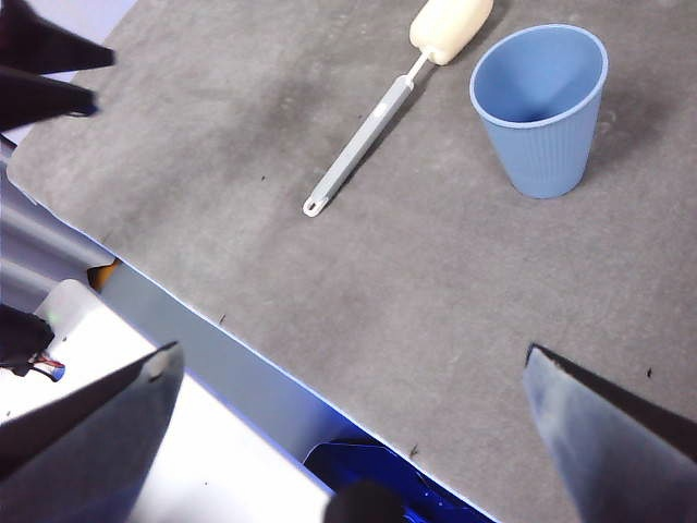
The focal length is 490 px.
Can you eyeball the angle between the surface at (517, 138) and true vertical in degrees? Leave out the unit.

6

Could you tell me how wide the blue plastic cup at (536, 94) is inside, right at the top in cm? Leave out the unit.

7

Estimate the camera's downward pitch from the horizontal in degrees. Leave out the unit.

56

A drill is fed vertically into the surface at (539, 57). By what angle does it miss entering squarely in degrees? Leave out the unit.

81

